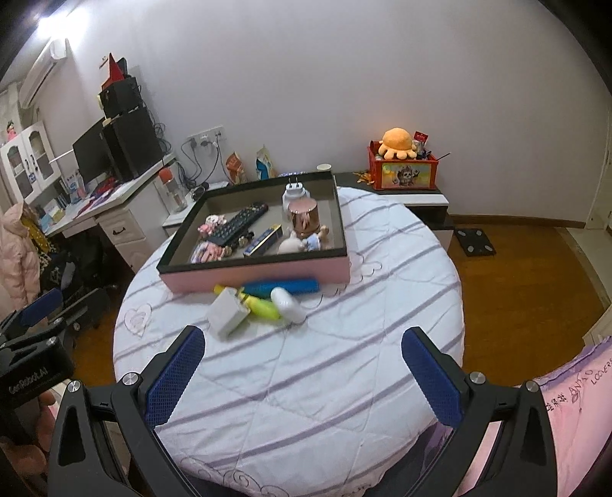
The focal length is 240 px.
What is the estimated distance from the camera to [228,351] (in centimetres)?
26.4

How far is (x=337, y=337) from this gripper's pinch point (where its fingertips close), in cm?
14.2

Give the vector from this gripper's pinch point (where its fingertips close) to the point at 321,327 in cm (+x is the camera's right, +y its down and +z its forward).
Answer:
(2.2, 4.0, 14.0)

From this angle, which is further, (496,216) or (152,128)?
(496,216)

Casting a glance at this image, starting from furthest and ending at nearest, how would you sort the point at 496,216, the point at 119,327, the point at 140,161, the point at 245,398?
the point at 496,216, the point at 140,161, the point at 119,327, the point at 245,398

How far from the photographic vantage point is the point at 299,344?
0.846 ft

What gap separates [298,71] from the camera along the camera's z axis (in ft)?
2.907

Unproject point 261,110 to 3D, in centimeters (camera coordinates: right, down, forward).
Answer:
(-21.5, -80.2, 105.0)

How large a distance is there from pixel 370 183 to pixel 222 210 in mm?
882

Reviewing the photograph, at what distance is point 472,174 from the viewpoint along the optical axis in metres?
1.140

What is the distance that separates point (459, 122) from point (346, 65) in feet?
2.296

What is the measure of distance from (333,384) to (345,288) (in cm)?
13.0

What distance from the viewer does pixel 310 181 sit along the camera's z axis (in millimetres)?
458

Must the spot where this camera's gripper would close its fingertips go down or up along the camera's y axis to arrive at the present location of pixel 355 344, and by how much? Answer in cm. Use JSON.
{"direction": "down", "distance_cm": 5.4}

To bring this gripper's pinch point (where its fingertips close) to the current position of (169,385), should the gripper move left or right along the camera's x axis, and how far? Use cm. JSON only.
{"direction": "left", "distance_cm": 5.2}

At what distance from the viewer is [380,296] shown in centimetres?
28.5

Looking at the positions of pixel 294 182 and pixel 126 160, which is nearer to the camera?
pixel 294 182

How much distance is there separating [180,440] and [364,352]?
234mm

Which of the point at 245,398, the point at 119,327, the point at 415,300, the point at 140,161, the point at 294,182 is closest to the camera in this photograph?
the point at 245,398

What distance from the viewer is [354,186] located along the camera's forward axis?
3.716 feet

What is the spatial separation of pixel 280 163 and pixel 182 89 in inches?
29.77

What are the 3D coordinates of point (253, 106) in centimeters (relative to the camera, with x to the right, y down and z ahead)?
(-25.5, -82.4, 103.6)

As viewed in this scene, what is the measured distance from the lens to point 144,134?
966 mm

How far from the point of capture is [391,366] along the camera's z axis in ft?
0.716

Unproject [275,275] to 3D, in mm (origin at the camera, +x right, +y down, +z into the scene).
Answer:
(-34, 18, 307)

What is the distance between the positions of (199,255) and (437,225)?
3.519 feet

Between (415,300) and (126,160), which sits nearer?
(415,300)
